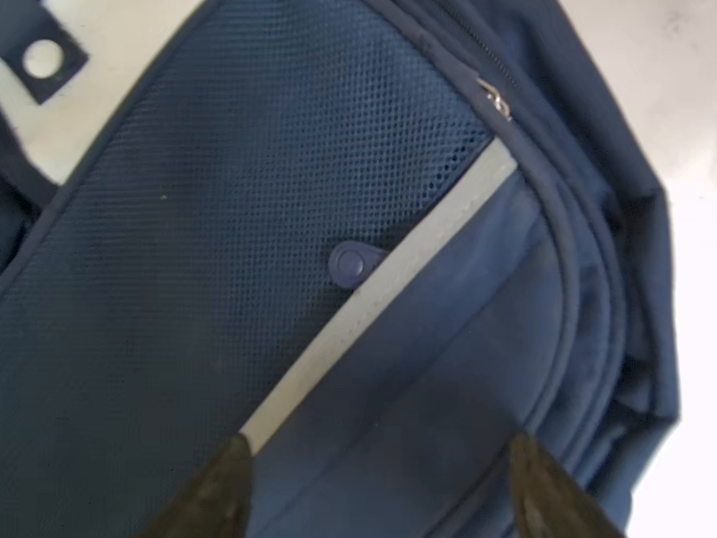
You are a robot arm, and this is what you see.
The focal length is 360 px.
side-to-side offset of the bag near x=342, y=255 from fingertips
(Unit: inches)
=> Left: 0.4 inches
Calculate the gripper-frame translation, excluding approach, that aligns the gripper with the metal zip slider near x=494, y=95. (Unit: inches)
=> Right: 1.3 inches, up: 3.1 inches
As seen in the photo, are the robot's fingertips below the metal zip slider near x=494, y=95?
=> Yes
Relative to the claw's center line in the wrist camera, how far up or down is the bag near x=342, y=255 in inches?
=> Up: 1.5 inches
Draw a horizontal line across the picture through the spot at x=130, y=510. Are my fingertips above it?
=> Yes
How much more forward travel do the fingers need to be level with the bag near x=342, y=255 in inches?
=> Approximately 1.3 inches
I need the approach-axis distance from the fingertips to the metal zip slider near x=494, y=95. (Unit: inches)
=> Approximately 2.0 inches
